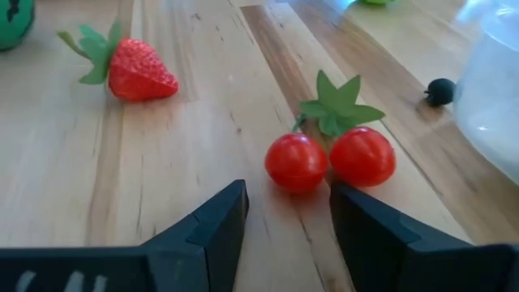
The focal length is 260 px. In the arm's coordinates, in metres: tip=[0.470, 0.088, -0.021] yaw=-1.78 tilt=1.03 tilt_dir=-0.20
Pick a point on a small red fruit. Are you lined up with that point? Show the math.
Small red fruit: pixel (296, 159)
Going straight down, the gripper lands at: (287, 194)
Offset right in the image: about 0.003 m
Offset up in the image: about 0.011 m
Image right, in the arm's axes = (cos(yaw), sin(yaw)) = (cos(-1.78), sin(-1.78)) = (-0.208, -0.978)
Image up, in the arm's axes = (-sin(yaw), cos(yaw)) = (0.978, -0.208)
Move = offset right * image right + offset up * image up = 0.003 * (-0.208, -0.978) + 0.011 * (0.978, -0.208) = (0.010, -0.005) m
Goal = tip + move = (0.470, 0.088) + (0.010, -0.005) = (0.480, 0.083) m
Distance to move = sqrt(0.010^2 + (-0.005)^2) = 0.011 m
Lined up (within 0.02 m)? 0.011 < 0.02, so yes
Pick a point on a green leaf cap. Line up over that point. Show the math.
Green leaf cap: pixel (96, 49)
Going straight down, the gripper lands at: (287, 194)
Offset right in the image: about -0.106 m
Offset up in the image: about 0.083 m
Image right, in the arm's axes = (cos(yaw), sin(yaw)) = (cos(-1.78), sin(-1.78)) = (-0.208, -0.978)
Image up, in the arm's axes = (-sin(yaw), cos(yaw)) = (0.978, -0.208)
Move = offset right * image right + offset up * image up = -0.106 * (-0.208, -0.978) + 0.083 * (0.978, -0.208) = (0.103, 0.086) m
Goal = tip + move = (0.470, 0.088) + (0.103, 0.086) = (0.573, 0.174) m
Distance to move = sqrt(0.103^2 + 0.086^2) = 0.134 m
Lined up before the move (within 0.02 m)? 0.134 >= 0.02, so no
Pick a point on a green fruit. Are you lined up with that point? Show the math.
Green fruit: pixel (15, 21)
Going straight down, the gripper lands at: (287, 194)
Offset right in the image: about -0.178 m
Offset up in the image: about 0.123 m
Image right, in the arm's axes = (cos(yaw), sin(yaw)) = (cos(-1.78), sin(-1.78)) = (-0.208, -0.978)
Image up, in the arm's axes = (-sin(yaw), cos(yaw)) = (0.978, -0.208)
Move = offset right * image right + offset up * image up = -0.178 * (-0.208, -0.978) + 0.123 * (0.978, -0.208) = (0.157, 0.148) m
Goal = tip + move = (0.470, 0.088) + (0.157, 0.148) = (0.627, 0.236) m
Distance to move = sqrt(0.157^2 + 0.148^2) = 0.216 m
Lined up (within 0.02 m)? 0.216 >= 0.02, so no
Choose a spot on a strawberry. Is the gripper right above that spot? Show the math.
Strawberry: pixel (125, 59)
Going straight down, the gripper lands at: (287, 194)
Offset right in the image: about -0.087 m
Offset up in the image: about 0.074 m
Image right, in the arm's axes = (cos(yaw), sin(yaw)) = (cos(-1.78), sin(-1.78)) = (-0.208, -0.978)
Image up, in the arm's axes = (-sin(yaw), cos(yaw)) = (0.978, -0.208)
Move = offset right * image right + offset up * image up = -0.087 * (-0.208, -0.978) + 0.074 * (0.978, -0.208) = (0.090, 0.070) m
Goal = tip + move = (0.470, 0.088) + (0.090, 0.070) = (0.560, 0.158) m
Distance to move = sqrt(0.090^2 + 0.070^2) = 0.114 m
Lined up (within 0.02 m)? 0.114 >= 0.02, so no
